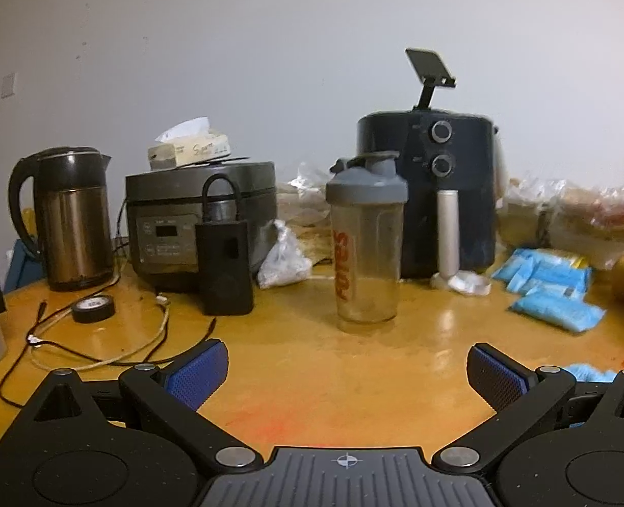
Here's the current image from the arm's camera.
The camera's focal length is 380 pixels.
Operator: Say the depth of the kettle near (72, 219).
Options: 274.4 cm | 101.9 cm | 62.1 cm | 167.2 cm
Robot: 62.1 cm
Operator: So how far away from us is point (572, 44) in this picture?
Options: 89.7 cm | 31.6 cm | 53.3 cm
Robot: 89.7 cm
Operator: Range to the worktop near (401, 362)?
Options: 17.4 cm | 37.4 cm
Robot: 37.4 cm
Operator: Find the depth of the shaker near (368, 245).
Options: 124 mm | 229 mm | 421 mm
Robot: 421 mm
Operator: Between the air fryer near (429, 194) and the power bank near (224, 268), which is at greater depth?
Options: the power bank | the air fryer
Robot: the air fryer
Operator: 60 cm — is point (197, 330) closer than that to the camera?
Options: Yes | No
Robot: Yes
